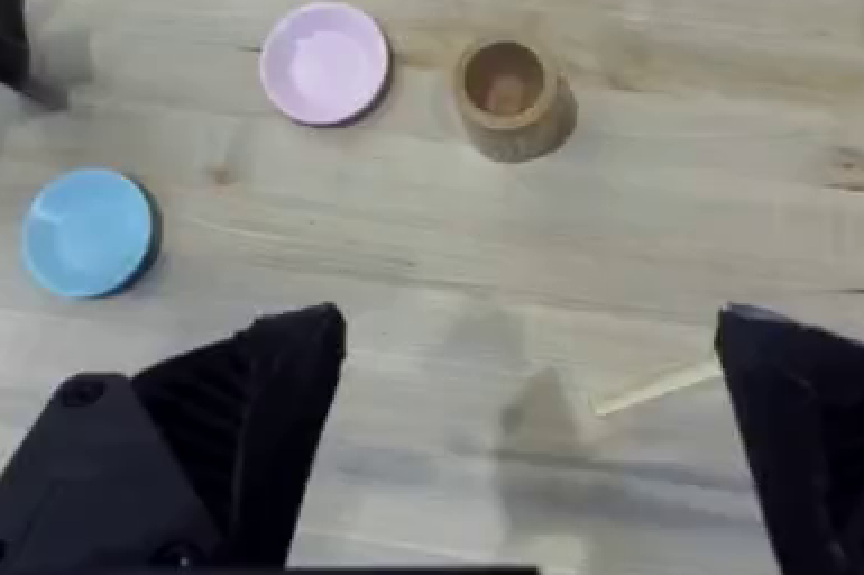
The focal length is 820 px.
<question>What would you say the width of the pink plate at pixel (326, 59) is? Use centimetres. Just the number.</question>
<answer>8.2</answer>
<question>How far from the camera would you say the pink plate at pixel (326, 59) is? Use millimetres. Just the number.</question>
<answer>507</answer>
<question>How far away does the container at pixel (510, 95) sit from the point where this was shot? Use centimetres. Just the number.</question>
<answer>47.7</answer>
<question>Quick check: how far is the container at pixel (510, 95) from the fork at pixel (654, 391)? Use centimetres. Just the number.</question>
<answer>18.9</answer>
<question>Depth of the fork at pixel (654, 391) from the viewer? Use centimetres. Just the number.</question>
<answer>46.2</answer>
